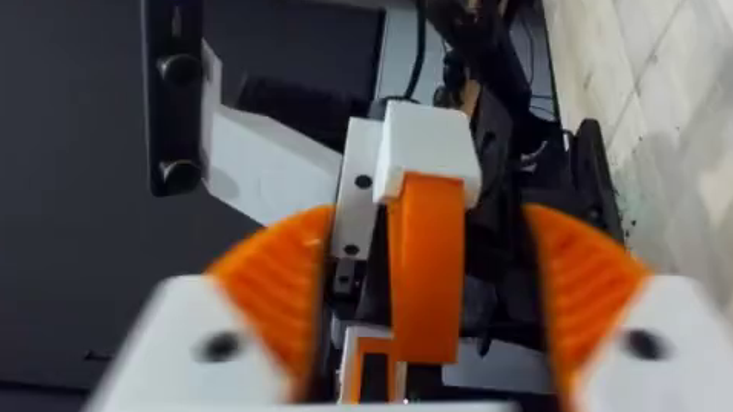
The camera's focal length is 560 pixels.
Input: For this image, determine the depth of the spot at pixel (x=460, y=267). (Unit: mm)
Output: The z-distance from the camera to the spot at pixel (x=460, y=267) is 171 mm.
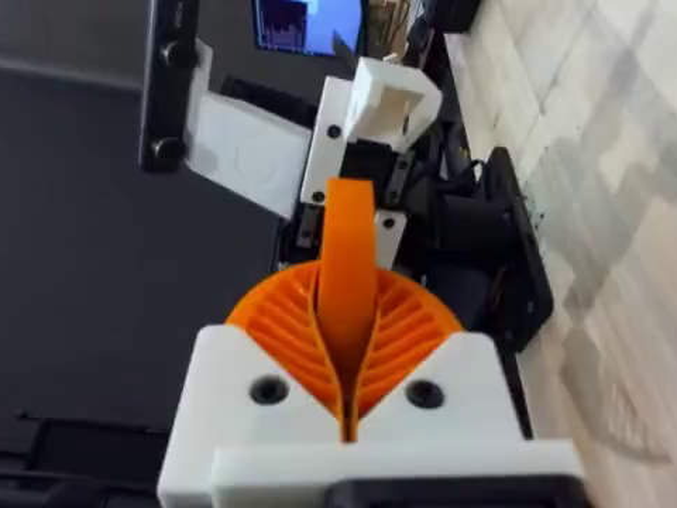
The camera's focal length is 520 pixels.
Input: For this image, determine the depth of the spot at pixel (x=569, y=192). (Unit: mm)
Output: The z-distance from the camera to the spot at pixel (x=569, y=192) is 385 mm.
